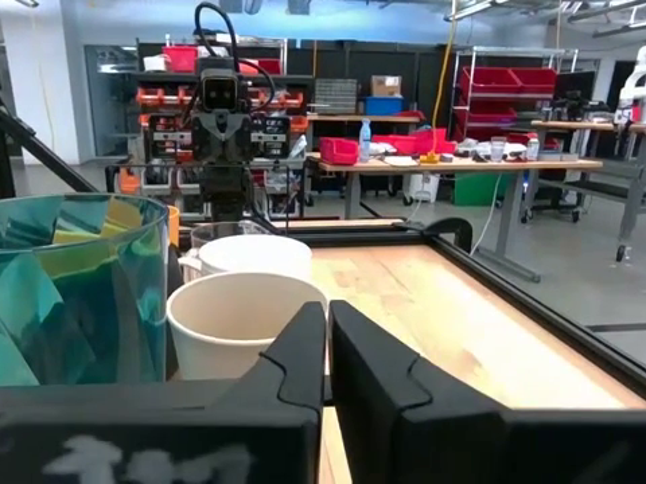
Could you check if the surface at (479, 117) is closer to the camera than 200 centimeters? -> nope
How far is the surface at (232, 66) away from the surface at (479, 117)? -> 4845 millimeters
